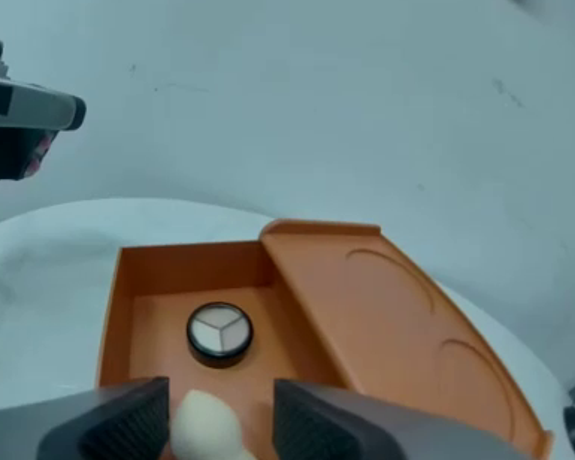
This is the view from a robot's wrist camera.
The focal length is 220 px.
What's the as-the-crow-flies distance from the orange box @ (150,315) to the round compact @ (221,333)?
Around 67 millimetres
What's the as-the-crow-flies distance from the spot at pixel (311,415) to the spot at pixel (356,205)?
Around 340 millimetres
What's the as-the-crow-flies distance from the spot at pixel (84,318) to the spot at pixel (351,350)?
Around 200 millimetres
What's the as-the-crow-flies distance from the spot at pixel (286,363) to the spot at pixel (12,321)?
Around 238 millimetres
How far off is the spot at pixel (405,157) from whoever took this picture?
Around 331 millimetres
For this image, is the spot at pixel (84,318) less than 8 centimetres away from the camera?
No
